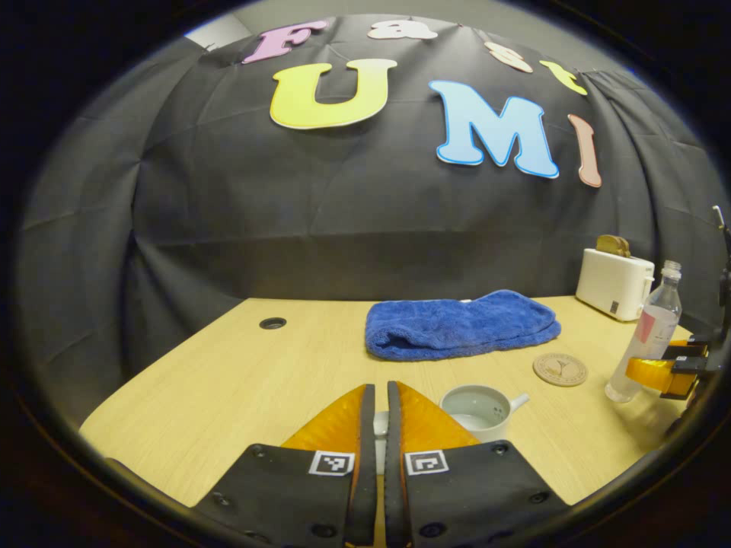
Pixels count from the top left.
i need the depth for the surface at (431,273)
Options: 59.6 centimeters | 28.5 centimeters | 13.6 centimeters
59.6 centimeters
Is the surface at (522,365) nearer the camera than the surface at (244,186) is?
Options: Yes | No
Yes
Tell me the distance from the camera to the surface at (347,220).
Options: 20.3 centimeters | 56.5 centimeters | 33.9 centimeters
56.5 centimeters
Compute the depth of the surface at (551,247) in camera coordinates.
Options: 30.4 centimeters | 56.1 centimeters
56.1 centimeters
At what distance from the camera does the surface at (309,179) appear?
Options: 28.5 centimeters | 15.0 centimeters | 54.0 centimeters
54.0 centimeters
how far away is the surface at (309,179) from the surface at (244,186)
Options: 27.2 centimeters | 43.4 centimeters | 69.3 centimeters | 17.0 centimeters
17.0 centimeters
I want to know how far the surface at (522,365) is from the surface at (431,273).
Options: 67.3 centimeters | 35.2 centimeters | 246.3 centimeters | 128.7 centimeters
35.2 centimeters
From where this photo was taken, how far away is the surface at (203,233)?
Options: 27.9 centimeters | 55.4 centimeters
55.4 centimeters
